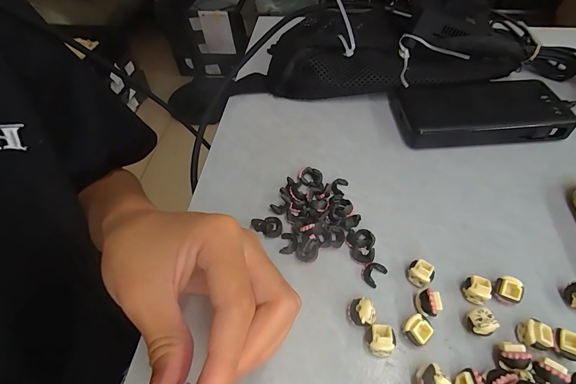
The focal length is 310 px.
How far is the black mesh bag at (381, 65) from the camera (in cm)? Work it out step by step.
Endpoints: (270, 56), (524, 49)
Actual span ≈ 28.0 cm
Span in the image = √((524 - 270)² + (56 - 49)²) = 254 px
Depth = focal length × actual span / span in the image = 310 × 28.0 / 254 = 34.2 cm
